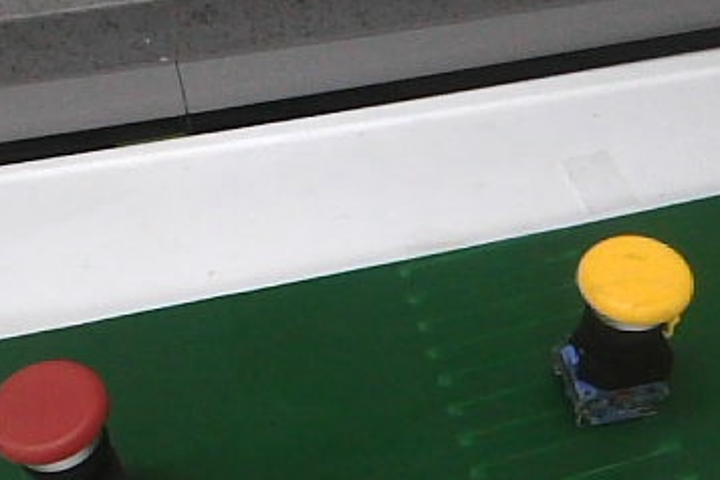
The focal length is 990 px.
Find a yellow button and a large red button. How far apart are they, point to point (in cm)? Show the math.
Yellow button: at (636, 281), depth ≈ 33.5 cm
Large red button: at (49, 412), depth ≈ 30.5 cm
Offset across the image ≈ 19.4 cm
Depth offset = 33.5 - 30.5 = 3.0 cm
Distance = √(offset across the image² + depth offset²) = √(19.4² + 3.0²) = 19.6 cm
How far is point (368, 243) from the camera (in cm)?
53.9
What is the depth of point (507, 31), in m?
0.595
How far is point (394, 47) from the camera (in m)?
0.588
